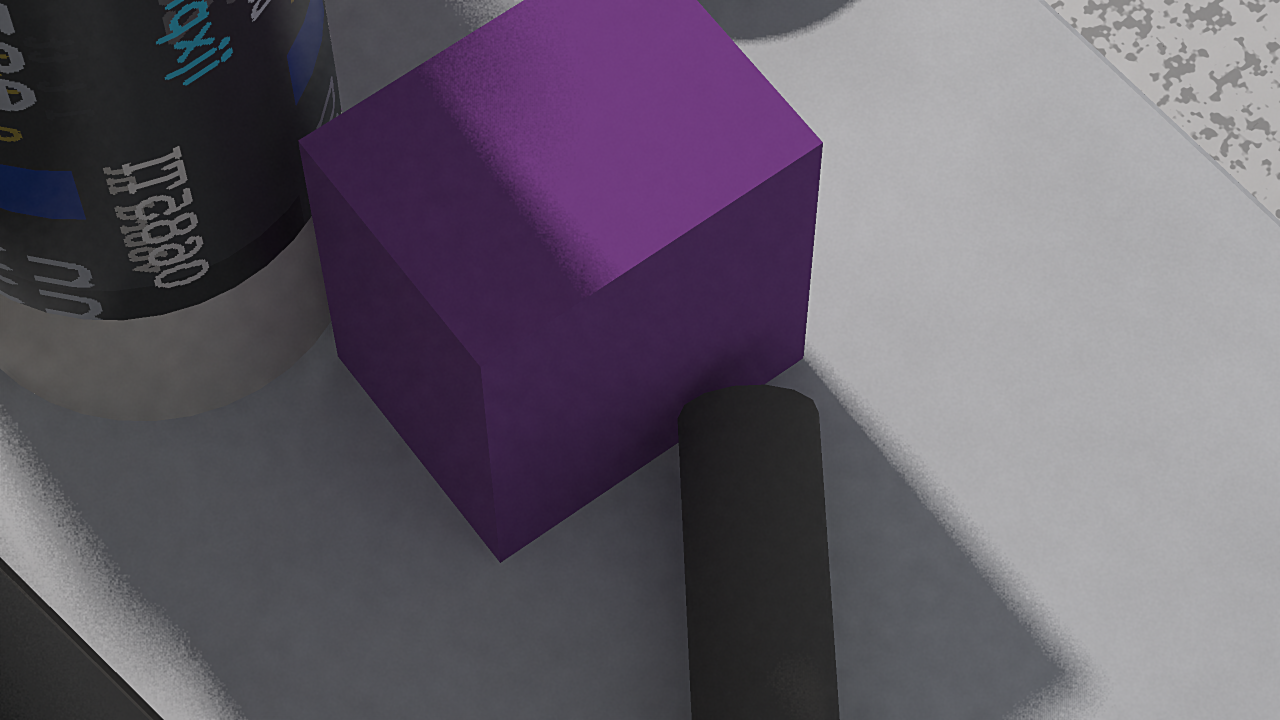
which one closer to camera, the point at [39, 77] or the point at [689, 519]? Format: JSON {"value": "point at [39, 77]"}
which one closer to camera, the point at [103, 20] or the point at [115, 698]? Format: JSON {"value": "point at [103, 20]"}
Quick one: depth of the block at [563, 247]? Answer in inches. Format: JSON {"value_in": 21.2}
The block at [563, 247] and the point at [689, 519]: distance? Answer in inches. Format: JSON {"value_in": 2.6}
What distance separates the point at [238, 351] from the camera? Answer in inches. Format: JSON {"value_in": 23.5}
